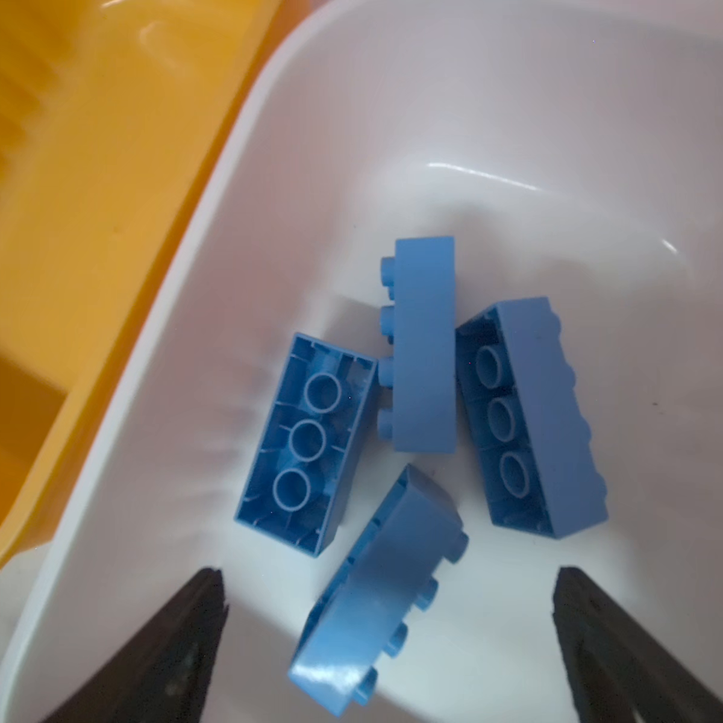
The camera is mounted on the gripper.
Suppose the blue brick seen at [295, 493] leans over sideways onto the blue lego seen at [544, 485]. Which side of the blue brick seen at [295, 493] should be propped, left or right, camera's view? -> right
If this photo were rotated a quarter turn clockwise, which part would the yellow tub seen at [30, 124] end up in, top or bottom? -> top
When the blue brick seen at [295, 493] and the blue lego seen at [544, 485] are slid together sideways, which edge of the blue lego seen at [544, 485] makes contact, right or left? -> left
